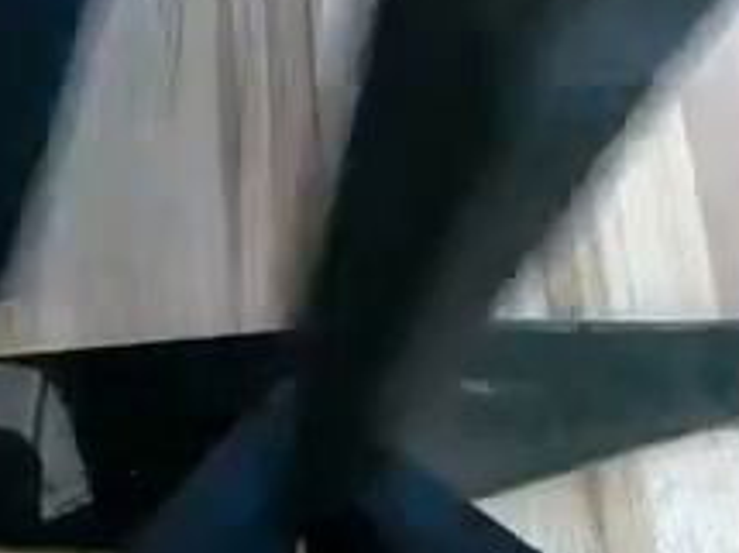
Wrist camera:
Quick one: depth of the surface at (238, 400)? Give it in metres.
=> 0.121 meters.
I'm trying to figure out how much farther back the surface at (197, 5) is than the surface at (163, 489). Any idea? Give it in metres.
=> 0.027 meters.
camera to the surface at (101, 18) distance pls
Give it in metres.
=> 0.136 meters.
Distance between the surface at (197, 5) and the surface at (455, 458) please
Give it in metres.
=> 0.065 meters.
